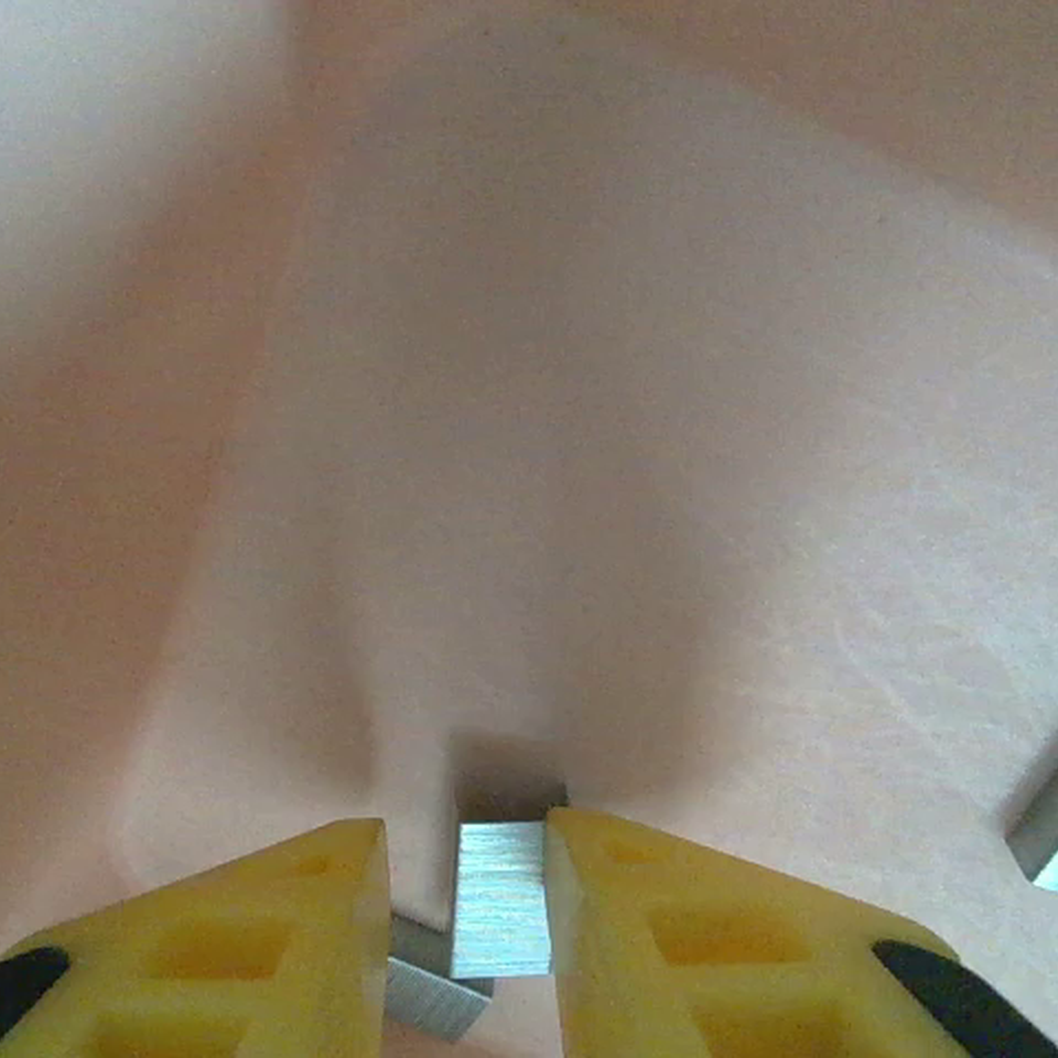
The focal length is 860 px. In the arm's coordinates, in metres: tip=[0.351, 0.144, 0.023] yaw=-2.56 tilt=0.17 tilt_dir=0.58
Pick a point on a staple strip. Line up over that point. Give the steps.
Staple strip: at (499, 900)
Spot straight below the gripper: (475, 836)
Offset right in the image ≈ 0.002 m
Offset up in the image ≈ -0.010 m
Image right, in the arm's axes = (cos(yaw), sin(yaw)) = (cos(-2.56), sin(-2.56)) = (-0.836, -0.549)
Image up, in the arm's axes = (-sin(yaw), cos(yaw)) = (0.549, -0.836)
Move = offset right * image right + offset up * image up = 0.002 * (-0.836, -0.549) + (-0.010) * (0.549, -0.836) = (-0.007, 0.007) m
Target = tip + move = (0.351, 0.144) + (-0.007, 0.007) = (0.344, 0.151) m
Distance to move = sqrt((-0.007)^2 + 0.007^2) = 0.010 m
Lined up already (within 0.02 m)? 0.010 < 0.02, so yes
